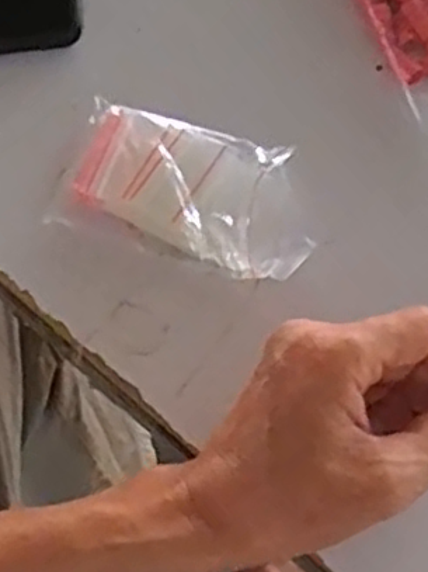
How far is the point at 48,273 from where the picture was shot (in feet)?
1.388

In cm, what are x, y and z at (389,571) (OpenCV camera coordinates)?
(7.5, 12.2, 38.1)

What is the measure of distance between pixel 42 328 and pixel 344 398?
166mm

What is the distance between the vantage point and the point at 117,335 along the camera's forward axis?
0.414 metres

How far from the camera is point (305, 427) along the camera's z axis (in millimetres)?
327

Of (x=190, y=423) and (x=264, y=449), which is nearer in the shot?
(x=264, y=449)

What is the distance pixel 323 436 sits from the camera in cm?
32.6

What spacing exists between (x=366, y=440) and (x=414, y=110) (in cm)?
20.1

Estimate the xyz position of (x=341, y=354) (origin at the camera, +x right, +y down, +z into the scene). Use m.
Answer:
(0.047, 0.025, 0.327)

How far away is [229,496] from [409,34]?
26.9 cm

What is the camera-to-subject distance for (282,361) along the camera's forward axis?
0.339 metres

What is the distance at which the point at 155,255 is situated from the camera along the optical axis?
42.7cm

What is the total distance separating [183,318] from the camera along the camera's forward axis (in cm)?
42.0

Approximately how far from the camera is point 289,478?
0.327 m

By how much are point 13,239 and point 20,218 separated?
0.011 metres

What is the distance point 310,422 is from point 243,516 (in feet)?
0.142

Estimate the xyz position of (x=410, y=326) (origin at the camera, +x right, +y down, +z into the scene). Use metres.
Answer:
(0.075, 0.015, 0.337)

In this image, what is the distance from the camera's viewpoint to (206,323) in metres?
0.417

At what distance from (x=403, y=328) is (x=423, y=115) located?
15.8 centimetres
